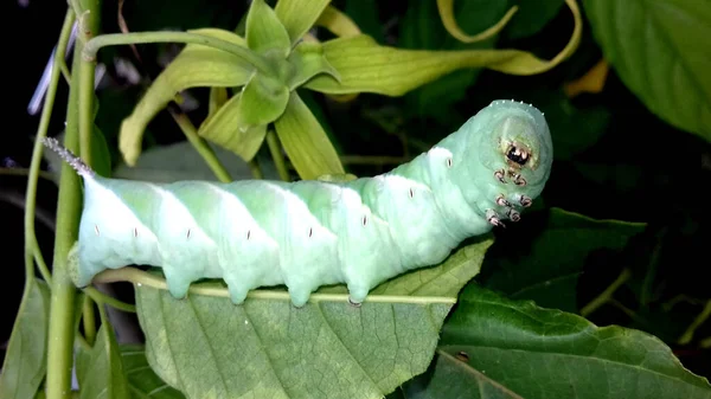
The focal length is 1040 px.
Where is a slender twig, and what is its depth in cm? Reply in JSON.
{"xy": [175, 37], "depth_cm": 17.0}
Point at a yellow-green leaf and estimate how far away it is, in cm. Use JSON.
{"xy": [181, 79], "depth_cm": 19.1}
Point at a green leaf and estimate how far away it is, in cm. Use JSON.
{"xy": [407, 65], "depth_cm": 19.4}
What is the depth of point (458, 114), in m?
0.254
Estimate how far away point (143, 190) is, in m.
0.180
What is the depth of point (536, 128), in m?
0.158
